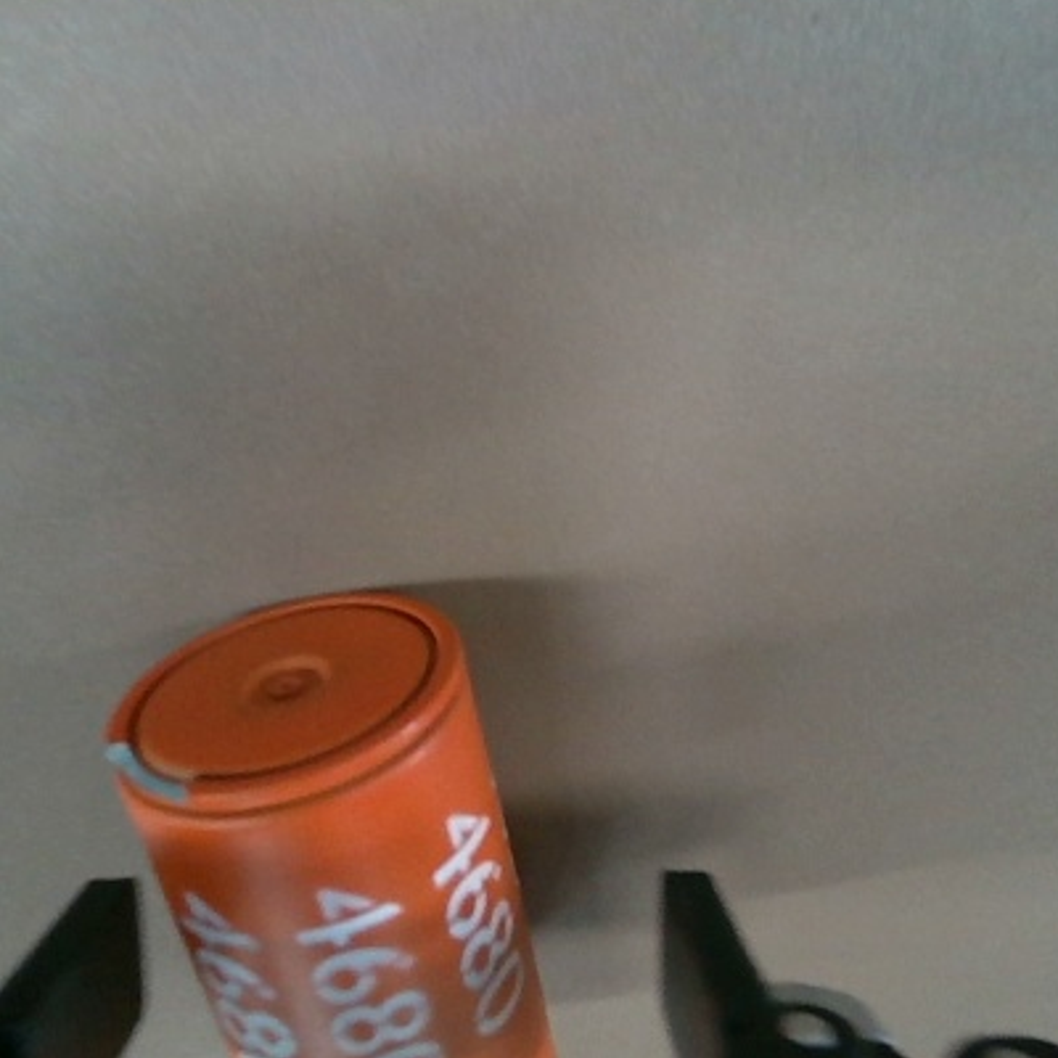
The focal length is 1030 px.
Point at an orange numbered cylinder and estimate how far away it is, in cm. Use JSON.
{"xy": [297, 755], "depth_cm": 11.9}
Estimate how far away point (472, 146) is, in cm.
12.3
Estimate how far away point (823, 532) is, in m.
0.142
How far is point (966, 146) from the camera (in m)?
0.121
